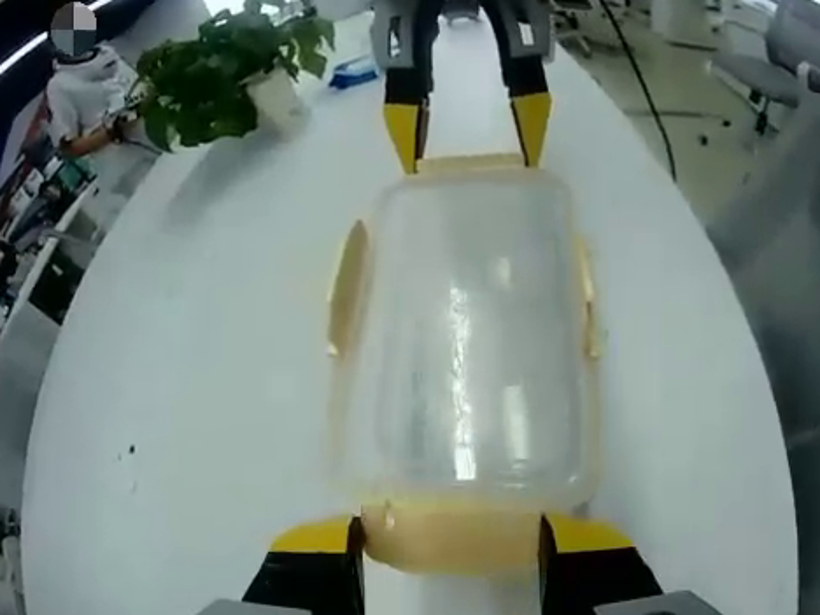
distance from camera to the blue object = 555 mm
